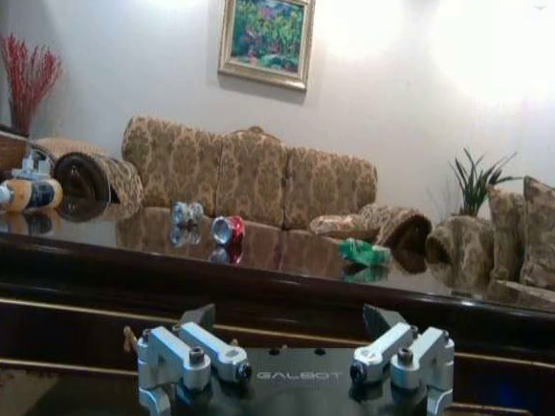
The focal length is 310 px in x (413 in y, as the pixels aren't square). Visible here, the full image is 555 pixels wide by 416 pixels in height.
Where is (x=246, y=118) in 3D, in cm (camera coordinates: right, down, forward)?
(-27.7, -60.2, 275.8)

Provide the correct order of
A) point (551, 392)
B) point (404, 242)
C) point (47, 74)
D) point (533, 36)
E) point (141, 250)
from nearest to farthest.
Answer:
point (141, 250) < point (551, 392) < point (404, 242) < point (47, 74) < point (533, 36)

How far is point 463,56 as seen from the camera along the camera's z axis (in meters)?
2.98

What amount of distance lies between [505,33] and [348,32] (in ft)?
5.17

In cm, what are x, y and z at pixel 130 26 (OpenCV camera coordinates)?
(-124.9, -115.9, 261.1)

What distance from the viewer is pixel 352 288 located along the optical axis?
26.15 inches

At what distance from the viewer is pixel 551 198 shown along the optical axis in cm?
149.9

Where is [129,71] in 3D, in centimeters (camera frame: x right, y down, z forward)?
(-126.1, -87.6, 262.1)

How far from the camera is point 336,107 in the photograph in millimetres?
2848

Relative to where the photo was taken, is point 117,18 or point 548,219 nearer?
point 548,219

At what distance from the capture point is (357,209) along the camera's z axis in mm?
2515

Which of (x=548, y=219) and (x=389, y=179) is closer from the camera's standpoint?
(x=548, y=219)

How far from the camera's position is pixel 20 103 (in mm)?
2352

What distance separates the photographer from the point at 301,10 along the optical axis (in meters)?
2.76

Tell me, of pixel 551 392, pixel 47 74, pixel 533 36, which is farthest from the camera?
pixel 533 36

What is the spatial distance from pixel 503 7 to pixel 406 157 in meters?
1.46

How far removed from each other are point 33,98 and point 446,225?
305.3 centimetres

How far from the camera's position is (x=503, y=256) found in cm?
157.8

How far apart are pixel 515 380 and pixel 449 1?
301.6 cm

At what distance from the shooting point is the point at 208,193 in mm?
2381

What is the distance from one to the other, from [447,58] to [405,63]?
427mm

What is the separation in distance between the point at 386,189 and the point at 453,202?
68.7 centimetres

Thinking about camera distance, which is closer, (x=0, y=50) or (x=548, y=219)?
(x=548, y=219)
